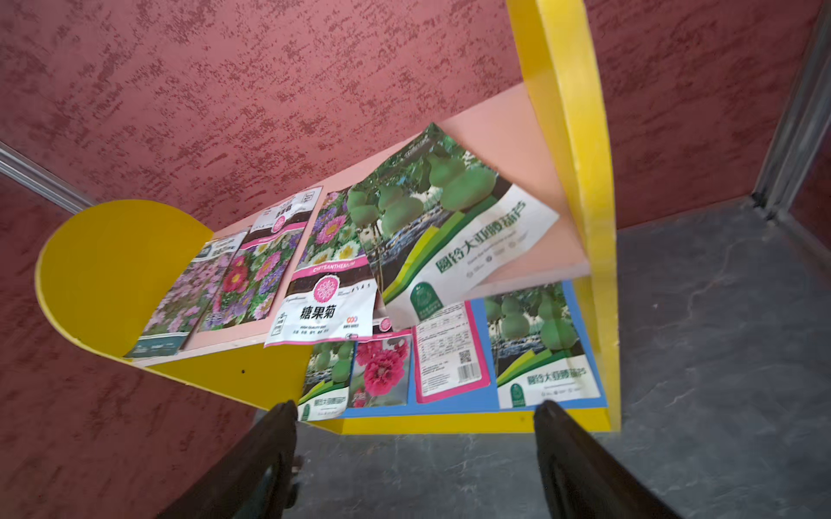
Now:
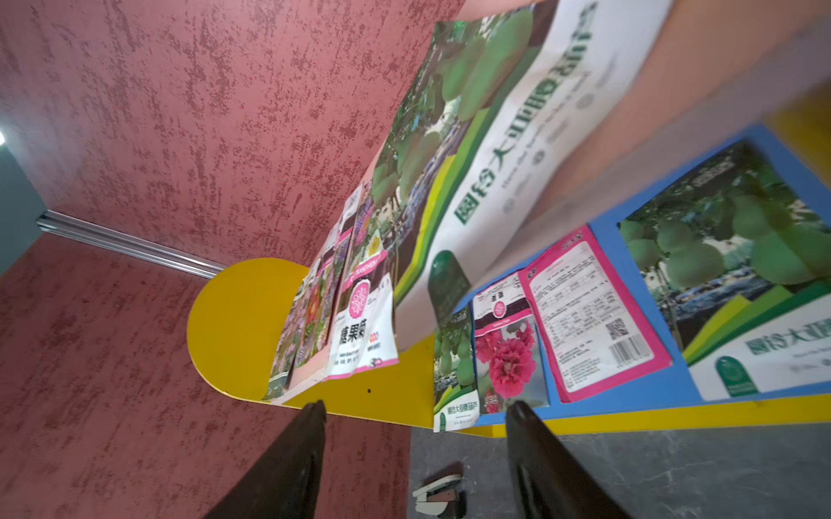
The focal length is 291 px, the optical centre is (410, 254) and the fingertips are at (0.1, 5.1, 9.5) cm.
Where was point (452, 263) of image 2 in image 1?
[431, 291]
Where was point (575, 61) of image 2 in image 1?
[511, 222]
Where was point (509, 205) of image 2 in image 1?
[470, 274]
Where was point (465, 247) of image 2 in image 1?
[441, 286]
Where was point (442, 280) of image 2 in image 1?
[422, 298]
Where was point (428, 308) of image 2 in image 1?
[411, 312]
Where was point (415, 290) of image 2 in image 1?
[399, 298]
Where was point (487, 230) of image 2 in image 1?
[455, 282]
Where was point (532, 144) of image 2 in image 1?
[486, 250]
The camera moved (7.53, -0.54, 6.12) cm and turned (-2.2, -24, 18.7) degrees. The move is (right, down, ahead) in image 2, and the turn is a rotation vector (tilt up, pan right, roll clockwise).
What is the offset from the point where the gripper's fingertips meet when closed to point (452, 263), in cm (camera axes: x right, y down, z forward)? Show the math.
Match in image 1: (431, 291)
Lens distortion: small
With the camera's turn undone = (431, 291) rotated by (2.2, 24, -18.7) degrees = (574, 252)
Disparity in x = 574 - 452 = 122 px
Pixels from centre = 574 - 410 = 164 px
Depth = (focal length * move right - pixels from centre * move ahead) / disparity = (291 * 7.53 - 164 * 6.12) / 122 = (2191.23 - 1003.68) / 122 = 1187.55 / 122 = 9.7 cm
Right of the camera = (x - centre x) * depth / focal length = (452 - 410) * 9.7 / 291 = 1.4 cm
Down from the camera = (y - centre y) * depth / focal length = (263 - 254) * 9.7 / 291 = 0.3 cm
Offset = (right, down, depth) - fingertips = (1.4, 0.3, 9.7) - (0.1, 5.1, 9.5) = (1.3, -4.8, 0.2) cm
Between the fingers? no
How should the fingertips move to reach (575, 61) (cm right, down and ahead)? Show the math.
Match in image 1: (511, 222)
Lens distortion: small
With the camera's turn undone = (511, 222) rotated by (2.2, 24, -18.7) degrees = (656, 137)
Disparity in x = 656 - 575 = 81 px
Pixels from centre = 656 - 410 = 246 px
Depth = (focal length * move right - pixels from centre * move ahead) / disparity = (291 * 7.53 - 246 * 6.12) / 81 = (2191.23 - 1505.52) / 81 = 685.71 / 81 = 8.5 cm
Right of the camera ≈ 4.9 cm
Down from the camera ≈ -5.3 cm
Offset = (right, down, depth) - fingertips = (4.9, -5.3, 8.5) - (0.1, 5.1, 9.5) = (4.8, -10.4, -1.0) cm
Between the fingers? no
